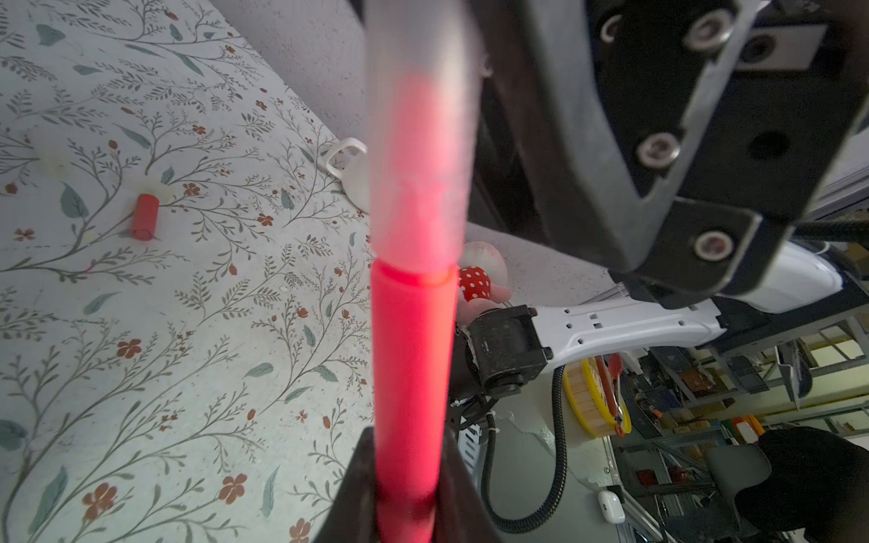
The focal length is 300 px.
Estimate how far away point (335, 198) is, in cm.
47.3
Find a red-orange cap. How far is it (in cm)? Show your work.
Location: (145, 217)
Opposite edges: (140, 241), (148, 194)
Size in pixels = √((148 − 140)² + (241 − 194)²) = 48 px
True size ≈ 4.2 cm
Distance from the camera = focal length × true size ÷ size in pixels = 300 × 4.2 ÷ 48 = 26.2 cm
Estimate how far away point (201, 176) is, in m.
0.335
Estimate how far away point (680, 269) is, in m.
0.075
